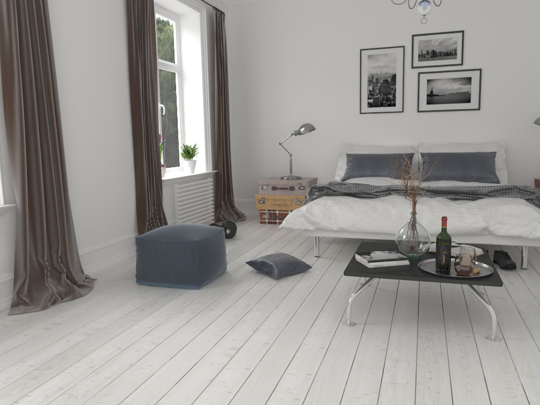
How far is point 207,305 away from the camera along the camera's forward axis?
3040 mm

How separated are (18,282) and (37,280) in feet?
0.42

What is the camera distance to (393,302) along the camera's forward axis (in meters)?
3.03

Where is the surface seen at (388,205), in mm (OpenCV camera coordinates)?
(994, 24, 3910)

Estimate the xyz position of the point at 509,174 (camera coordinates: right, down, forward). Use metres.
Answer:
(2.88, -0.33, 5.62)

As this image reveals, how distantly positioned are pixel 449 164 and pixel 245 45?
3152mm

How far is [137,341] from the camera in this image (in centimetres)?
251

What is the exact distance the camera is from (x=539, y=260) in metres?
3.95

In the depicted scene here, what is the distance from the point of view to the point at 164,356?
2.33 m

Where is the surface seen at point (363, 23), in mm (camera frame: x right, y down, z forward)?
(1177, -2258, 5916)

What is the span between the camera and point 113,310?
9.78 ft

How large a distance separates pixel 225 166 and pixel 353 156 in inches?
65.1

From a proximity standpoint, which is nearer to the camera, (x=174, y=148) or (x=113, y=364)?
(x=113, y=364)

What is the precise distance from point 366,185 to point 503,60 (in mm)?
2529

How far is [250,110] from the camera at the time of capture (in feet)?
21.4

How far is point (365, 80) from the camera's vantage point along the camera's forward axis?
5.99m

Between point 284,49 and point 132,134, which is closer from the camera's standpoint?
point 132,134

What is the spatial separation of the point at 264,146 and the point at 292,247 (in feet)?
7.56

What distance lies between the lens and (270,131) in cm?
648

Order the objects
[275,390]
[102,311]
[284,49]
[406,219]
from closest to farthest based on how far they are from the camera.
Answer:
[275,390]
[102,311]
[406,219]
[284,49]

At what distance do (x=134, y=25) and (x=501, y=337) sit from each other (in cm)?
383

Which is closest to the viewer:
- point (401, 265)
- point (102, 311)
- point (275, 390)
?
point (275, 390)

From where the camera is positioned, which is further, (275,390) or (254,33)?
(254,33)
